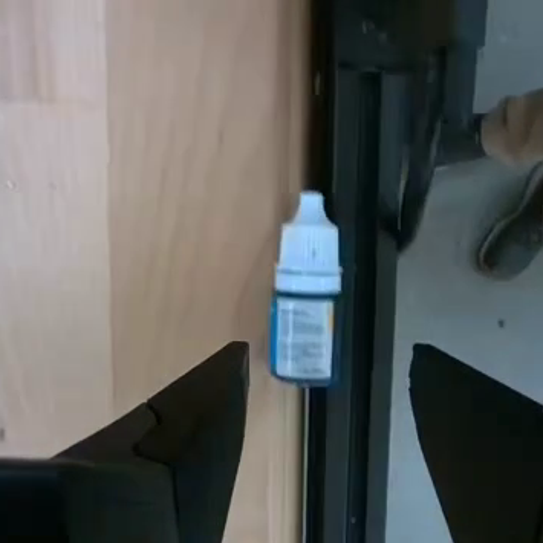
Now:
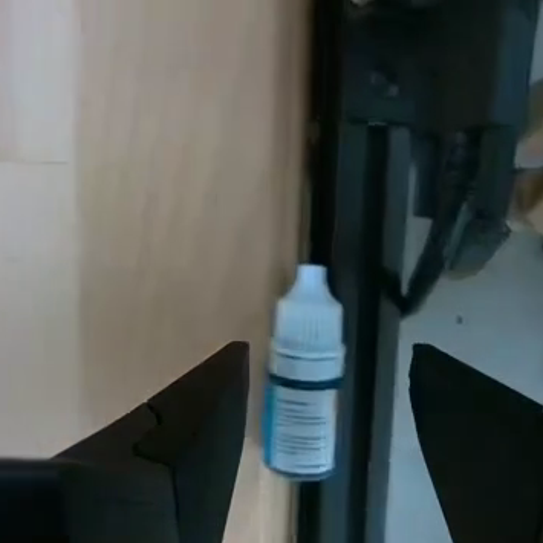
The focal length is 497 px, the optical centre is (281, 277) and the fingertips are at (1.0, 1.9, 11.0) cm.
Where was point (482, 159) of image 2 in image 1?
[448, 78]
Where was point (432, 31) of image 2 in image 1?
out of view
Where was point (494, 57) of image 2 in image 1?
out of view
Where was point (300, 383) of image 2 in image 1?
[301, 295]
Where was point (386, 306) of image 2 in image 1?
[382, 242]
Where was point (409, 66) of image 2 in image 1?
[390, 7]
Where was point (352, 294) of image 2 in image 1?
[350, 229]
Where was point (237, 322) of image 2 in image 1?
[244, 266]
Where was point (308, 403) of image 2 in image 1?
[309, 313]
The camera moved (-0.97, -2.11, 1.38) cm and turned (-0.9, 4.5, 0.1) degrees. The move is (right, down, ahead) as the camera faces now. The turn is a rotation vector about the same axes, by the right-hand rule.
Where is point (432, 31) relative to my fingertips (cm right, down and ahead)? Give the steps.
Match in image 1: out of view, so can't triangulate
Depth by eye ≈ 10.9 cm
Right of the camera = (x - centre x) · depth / focal length = (432 - 281) · 10.9 / 497 = 3.3 cm
Down from the camera = (y - centre y) · depth / focal length = (31 - 277) · 10.9 / 497 = -5.4 cm
From the fingertips = (right, down, depth) - fingertips = (3.3, -5.4, 10.9) - (1.0, 1.9, 11.0) = (2.3, -7.3, -0.1) cm
If I closed now, would that point be between the fingertips? no
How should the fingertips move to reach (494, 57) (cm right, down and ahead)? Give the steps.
Match in image 1: out of view, so can't triangulate
Depth by eye ≈ 9.7 cm
Right of the camera = (x - centre x) · depth / focal length = (494 - 281) · 9.7 / 497 = 4.2 cm
Down from the camera = (y - centre y) · depth / focal length = (57 - 277) · 9.7 / 497 = -4.3 cm
From the fingertips = (right, down, depth) - fingertips = (4.2, -4.3, 9.7) - (1.0, 1.9, 11.0) = (3.2, -6.2, -1.3) cm
If I closed now, would that point be between the fingertips? no
